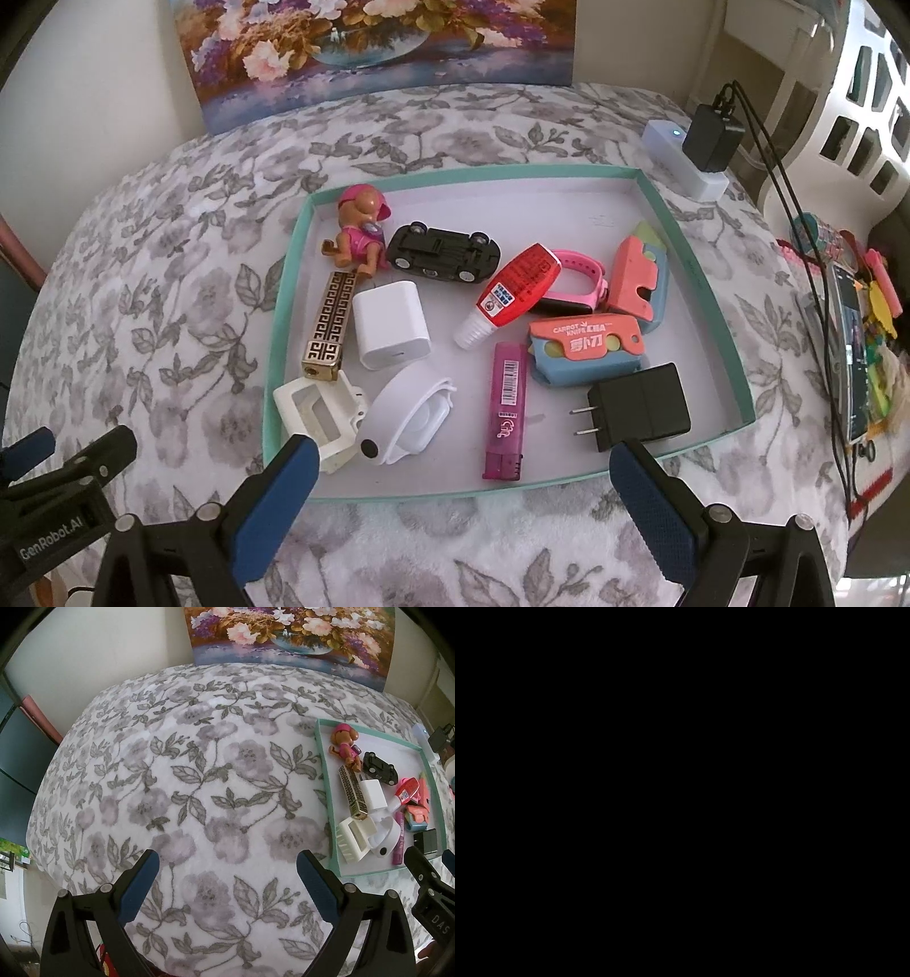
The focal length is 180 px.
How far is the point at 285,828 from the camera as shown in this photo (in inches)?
7.92

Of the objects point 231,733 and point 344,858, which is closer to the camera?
point 344,858

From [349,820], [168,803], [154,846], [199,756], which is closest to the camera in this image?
[349,820]

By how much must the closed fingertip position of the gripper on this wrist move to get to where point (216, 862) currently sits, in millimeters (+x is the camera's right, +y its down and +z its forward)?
(-12, 37, 67)

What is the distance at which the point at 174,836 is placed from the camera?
0.216 meters

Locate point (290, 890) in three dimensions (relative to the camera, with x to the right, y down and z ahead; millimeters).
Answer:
(74, 101, 172)

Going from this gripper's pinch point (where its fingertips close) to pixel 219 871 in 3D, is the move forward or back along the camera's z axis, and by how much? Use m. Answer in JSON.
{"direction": "forward", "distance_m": 0.062}

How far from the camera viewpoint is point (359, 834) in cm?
16.1

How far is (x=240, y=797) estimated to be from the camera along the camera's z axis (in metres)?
0.225

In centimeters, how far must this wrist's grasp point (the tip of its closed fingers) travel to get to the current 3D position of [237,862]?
7.4

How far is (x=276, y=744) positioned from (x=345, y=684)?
33.1 centimetres

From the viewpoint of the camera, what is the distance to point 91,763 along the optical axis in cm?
30.5

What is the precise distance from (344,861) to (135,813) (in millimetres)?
296

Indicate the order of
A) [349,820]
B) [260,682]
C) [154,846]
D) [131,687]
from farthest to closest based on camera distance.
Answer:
1. [131,687]
2. [260,682]
3. [154,846]
4. [349,820]

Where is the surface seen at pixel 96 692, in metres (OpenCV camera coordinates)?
(-0.619, -0.521, 0.531)

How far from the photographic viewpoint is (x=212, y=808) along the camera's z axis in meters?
0.225

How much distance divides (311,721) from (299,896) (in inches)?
10.76

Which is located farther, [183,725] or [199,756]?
[183,725]

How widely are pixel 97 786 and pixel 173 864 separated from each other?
0.747 feet

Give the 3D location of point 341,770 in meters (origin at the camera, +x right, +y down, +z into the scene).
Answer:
(0.159, -0.044, 0.202)

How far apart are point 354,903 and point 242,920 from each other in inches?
5.95

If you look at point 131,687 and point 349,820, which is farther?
point 131,687

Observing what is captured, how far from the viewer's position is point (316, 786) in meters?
0.216

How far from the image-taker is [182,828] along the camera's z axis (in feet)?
0.719

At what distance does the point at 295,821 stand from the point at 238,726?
0.577ft

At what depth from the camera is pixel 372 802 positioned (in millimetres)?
165

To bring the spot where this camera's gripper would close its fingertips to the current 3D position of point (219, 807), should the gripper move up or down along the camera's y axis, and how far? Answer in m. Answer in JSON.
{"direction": "up", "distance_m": 0.028}
